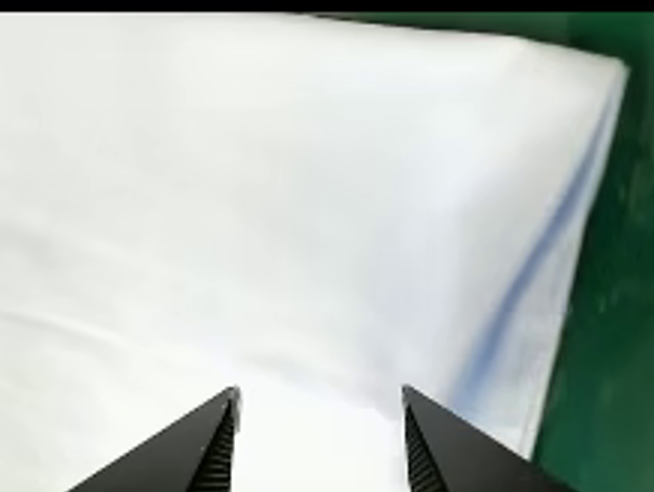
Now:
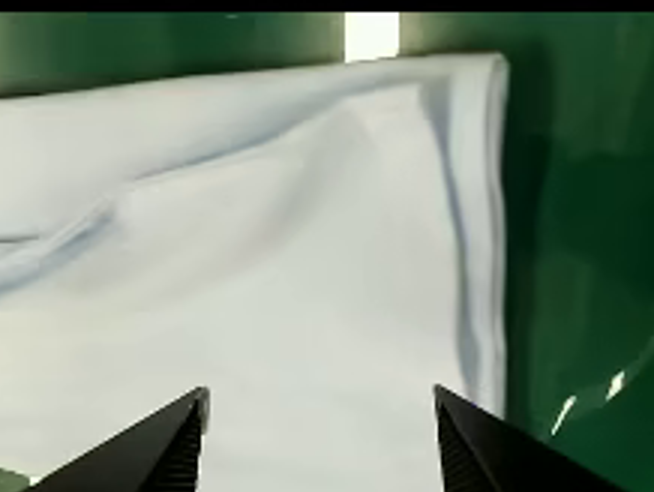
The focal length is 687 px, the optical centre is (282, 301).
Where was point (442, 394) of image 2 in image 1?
on the gripper
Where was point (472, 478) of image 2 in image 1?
on the gripper
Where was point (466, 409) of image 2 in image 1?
on the gripper
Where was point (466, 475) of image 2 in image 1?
on the gripper
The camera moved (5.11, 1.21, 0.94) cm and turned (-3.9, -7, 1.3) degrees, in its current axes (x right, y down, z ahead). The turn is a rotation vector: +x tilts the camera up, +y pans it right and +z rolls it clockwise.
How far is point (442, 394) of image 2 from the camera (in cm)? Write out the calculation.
Match in image 1: it moves with the camera, so can't triangulate
Estimated depth ≈ 16.0 cm
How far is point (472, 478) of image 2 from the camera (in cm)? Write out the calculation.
Match in image 1: it moves with the camera, so can't triangulate
Estimated depth ≈ 13.6 cm
